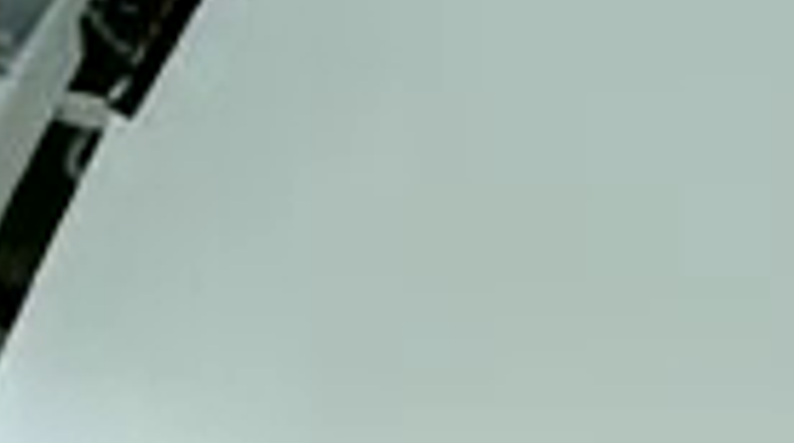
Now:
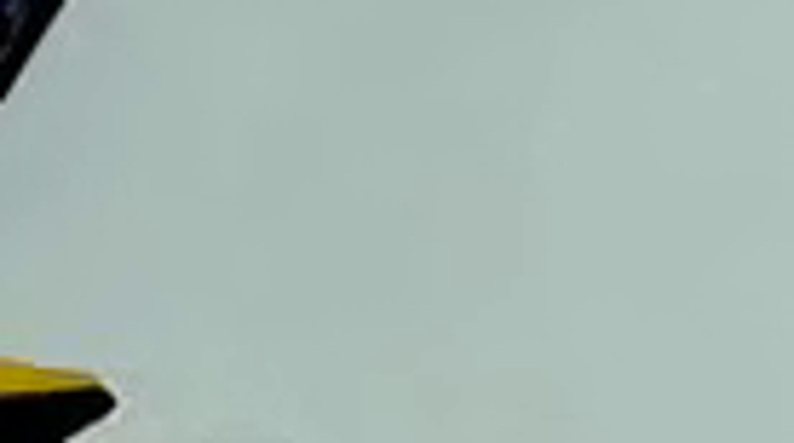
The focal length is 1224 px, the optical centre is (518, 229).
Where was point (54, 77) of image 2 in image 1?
[232, 4]
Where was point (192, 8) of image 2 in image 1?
out of view
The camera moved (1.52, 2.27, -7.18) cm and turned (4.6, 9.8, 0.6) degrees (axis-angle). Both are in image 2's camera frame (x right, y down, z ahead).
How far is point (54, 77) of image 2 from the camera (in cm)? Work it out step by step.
In image 1: (232, 4)
Lens distortion: too large to triangulate
Estimated depth ≈ 62.0 cm
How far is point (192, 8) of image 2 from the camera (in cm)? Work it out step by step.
In image 1: out of view, so can't triangulate
Estimated depth ≈ 47.2 cm
